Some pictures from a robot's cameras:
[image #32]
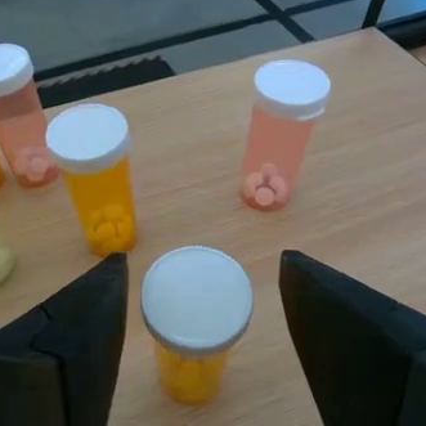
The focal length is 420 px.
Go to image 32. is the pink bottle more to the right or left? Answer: right
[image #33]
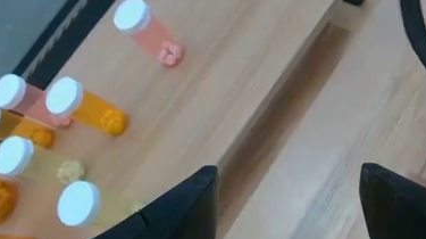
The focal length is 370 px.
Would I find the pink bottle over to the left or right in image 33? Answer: left
